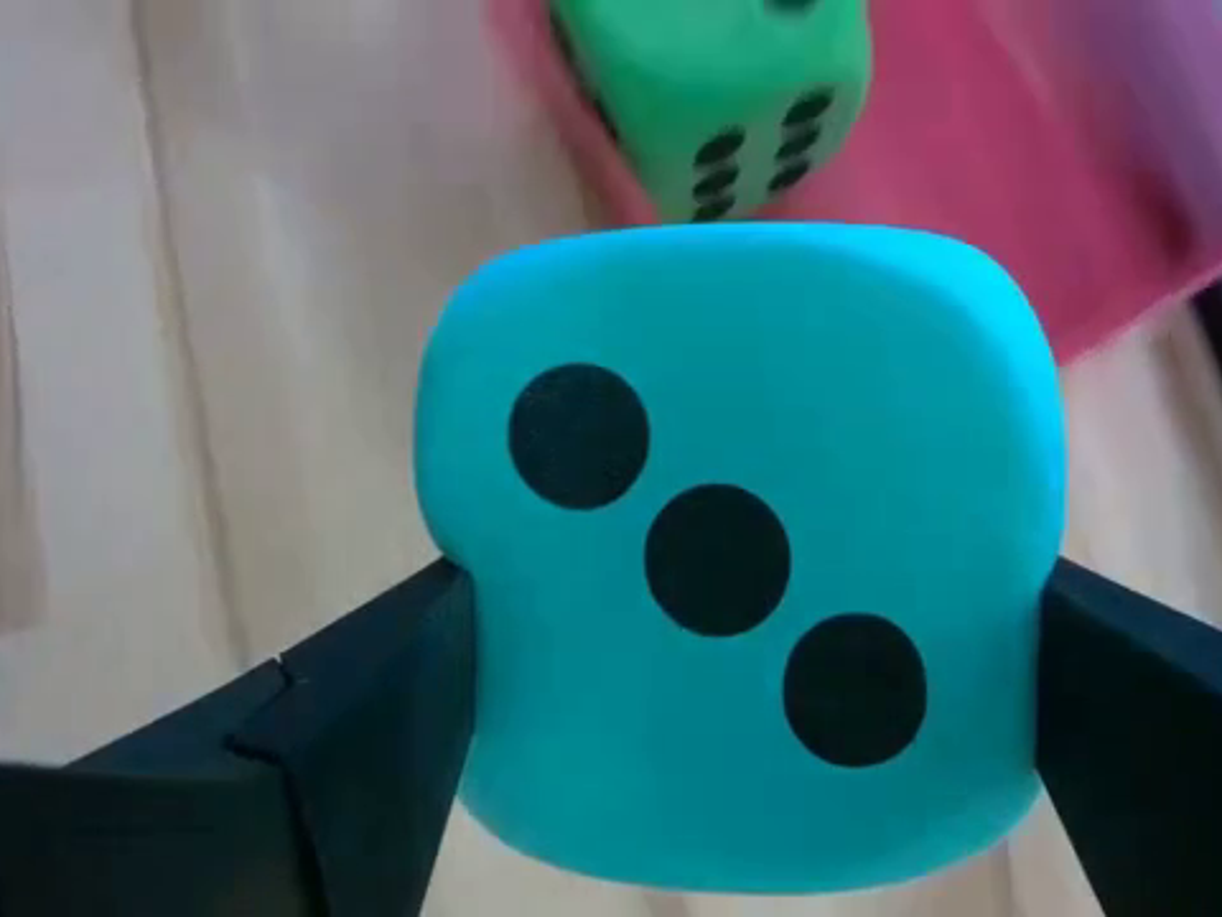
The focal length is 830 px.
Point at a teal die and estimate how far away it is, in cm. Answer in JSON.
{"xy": [742, 454], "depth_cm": 9.3}
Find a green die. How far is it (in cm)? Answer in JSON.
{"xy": [724, 80], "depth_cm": 22.1}
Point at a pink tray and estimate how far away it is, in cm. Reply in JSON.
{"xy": [1080, 138], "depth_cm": 31.0}
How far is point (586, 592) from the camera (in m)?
0.095
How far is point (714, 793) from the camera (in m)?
0.094
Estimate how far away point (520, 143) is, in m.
0.303
